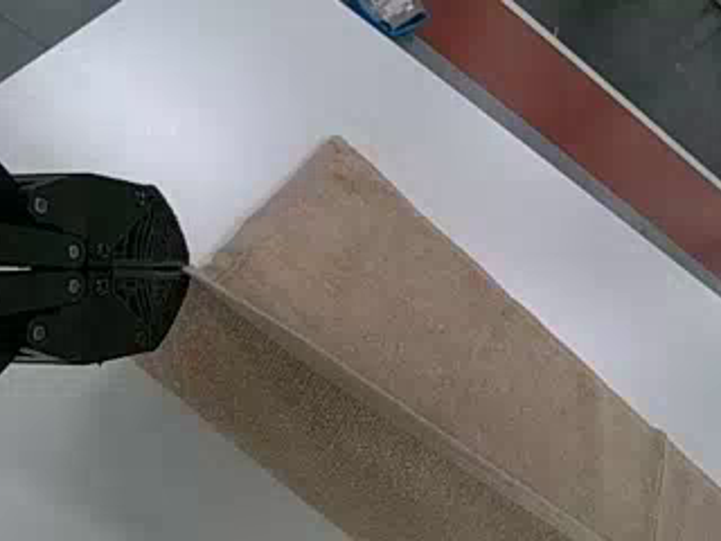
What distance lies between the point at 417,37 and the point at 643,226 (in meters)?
1.378

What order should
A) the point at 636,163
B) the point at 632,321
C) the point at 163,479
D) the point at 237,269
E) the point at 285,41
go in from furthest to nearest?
the point at 636,163 > the point at 632,321 > the point at 285,41 > the point at 237,269 > the point at 163,479

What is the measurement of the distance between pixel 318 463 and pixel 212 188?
0.622ft

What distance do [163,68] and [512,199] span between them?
332mm

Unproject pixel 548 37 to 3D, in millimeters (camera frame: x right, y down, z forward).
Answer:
(1064, -1321, 2755)

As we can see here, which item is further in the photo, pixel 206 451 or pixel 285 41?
pixel 285 41

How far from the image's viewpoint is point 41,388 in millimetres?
235

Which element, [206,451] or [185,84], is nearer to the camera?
[206,451]

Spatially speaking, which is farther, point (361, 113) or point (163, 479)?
point (361, 113)

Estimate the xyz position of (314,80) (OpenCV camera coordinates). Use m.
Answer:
(-0.040, -0.165, 0.421)

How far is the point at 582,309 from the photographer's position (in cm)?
46.4

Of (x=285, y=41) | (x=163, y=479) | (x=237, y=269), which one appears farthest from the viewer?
(x=285, y=41)

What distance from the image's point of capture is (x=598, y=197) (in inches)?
88.49

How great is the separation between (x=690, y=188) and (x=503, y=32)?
140.8 cm

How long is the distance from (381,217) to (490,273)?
0.110m

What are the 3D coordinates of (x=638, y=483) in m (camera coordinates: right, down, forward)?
(0.228, 0.175, 0.402)

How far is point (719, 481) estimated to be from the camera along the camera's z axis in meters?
0.457

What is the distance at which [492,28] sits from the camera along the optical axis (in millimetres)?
2473

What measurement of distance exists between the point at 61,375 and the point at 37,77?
0.193m

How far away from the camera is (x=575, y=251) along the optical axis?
0.498 m

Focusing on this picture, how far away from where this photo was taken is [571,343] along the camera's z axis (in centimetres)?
43.6

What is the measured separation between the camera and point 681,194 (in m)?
2.696

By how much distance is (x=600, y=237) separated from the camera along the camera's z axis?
53.2 centimetres
